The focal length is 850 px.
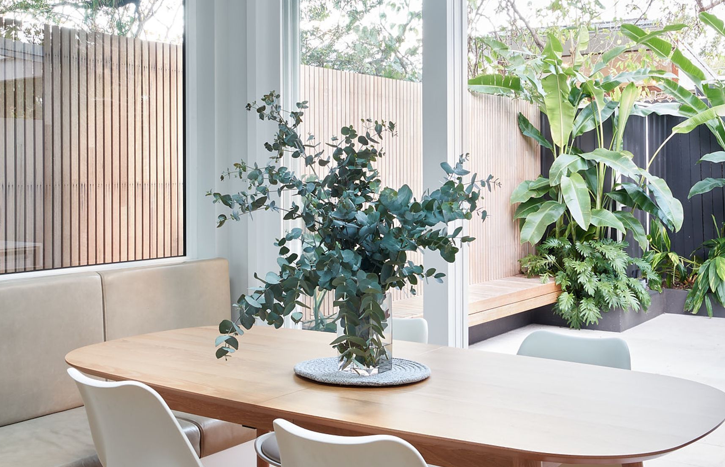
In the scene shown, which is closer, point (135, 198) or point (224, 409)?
point (224, 409)

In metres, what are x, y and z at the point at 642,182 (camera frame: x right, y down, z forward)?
(2.24, -0.42, 7.10)

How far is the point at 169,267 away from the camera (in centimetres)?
367

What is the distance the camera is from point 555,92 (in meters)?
6.54

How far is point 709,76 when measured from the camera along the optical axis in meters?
6.89

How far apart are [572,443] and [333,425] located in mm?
505

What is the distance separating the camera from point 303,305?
7.30 feet

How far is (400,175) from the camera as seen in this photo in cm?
368

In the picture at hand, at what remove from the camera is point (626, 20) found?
7.55 meters

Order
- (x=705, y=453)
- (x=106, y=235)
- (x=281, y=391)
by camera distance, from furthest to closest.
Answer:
1. (x=705, y=453)
2. (x=106, y=235)
3. (x=281, y=391)

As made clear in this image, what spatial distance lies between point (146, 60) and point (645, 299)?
4566 mm

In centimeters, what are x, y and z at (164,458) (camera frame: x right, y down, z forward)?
(-47, 53, 203)

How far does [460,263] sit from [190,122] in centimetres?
147

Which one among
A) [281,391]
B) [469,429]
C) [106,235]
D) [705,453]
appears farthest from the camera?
[705,453]

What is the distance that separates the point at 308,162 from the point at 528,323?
5487mm

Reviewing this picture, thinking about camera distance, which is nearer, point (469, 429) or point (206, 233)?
point (469, 429)

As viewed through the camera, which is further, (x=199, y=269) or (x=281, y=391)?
(x=199, y=269)

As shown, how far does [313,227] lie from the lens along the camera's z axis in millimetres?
2194

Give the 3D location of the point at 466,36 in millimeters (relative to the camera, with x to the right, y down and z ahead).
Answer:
(432, -826, 3571)

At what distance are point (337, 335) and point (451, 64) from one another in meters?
1.30

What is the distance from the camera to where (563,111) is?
670 centimetres

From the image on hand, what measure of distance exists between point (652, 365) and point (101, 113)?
3890mm

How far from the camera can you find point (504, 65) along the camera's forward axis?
8052 mm
